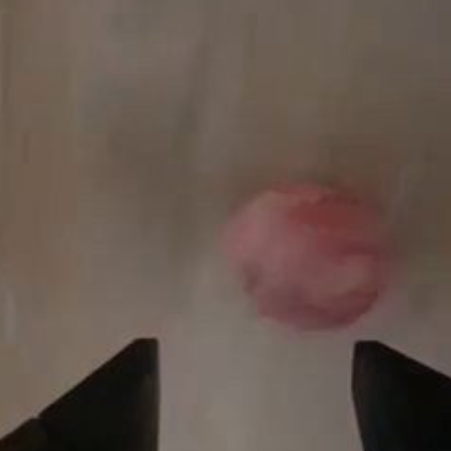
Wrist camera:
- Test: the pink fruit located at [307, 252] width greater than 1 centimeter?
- Yes
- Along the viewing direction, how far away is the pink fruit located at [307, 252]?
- 11.4 centimeters
